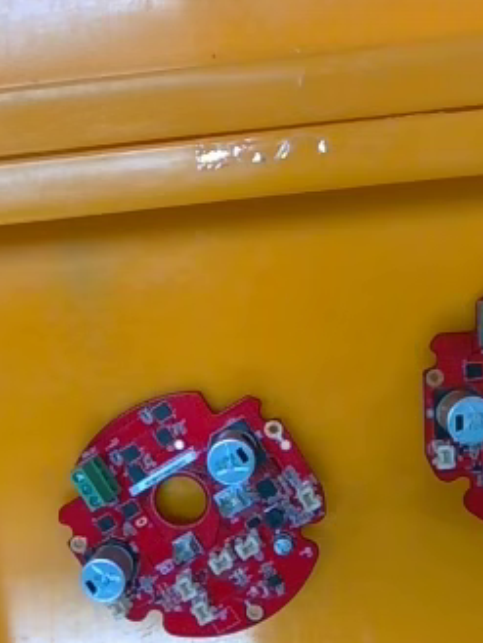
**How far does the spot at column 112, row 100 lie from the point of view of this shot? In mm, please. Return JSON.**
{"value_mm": 187}

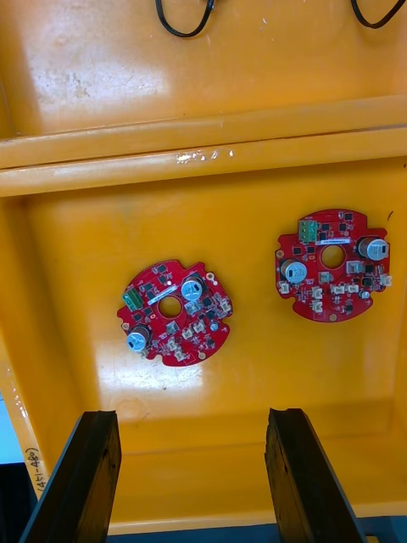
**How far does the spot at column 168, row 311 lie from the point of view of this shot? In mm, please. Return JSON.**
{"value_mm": 282}

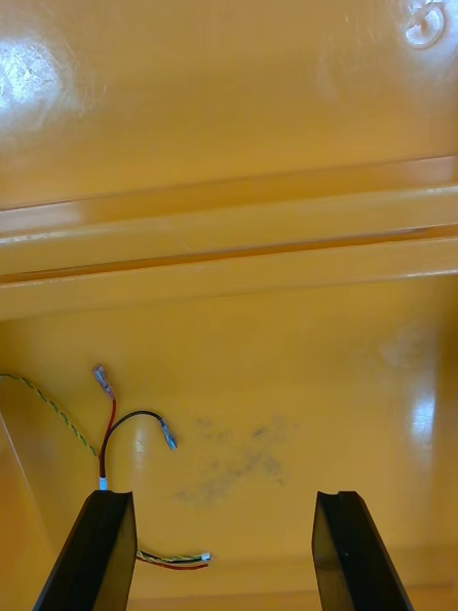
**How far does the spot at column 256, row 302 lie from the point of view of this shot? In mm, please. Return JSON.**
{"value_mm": 224}

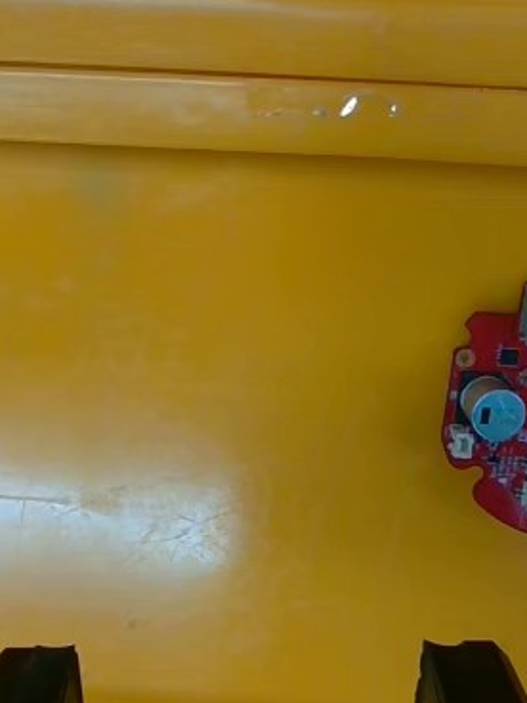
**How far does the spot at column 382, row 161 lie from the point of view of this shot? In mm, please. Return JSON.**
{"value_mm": 218}

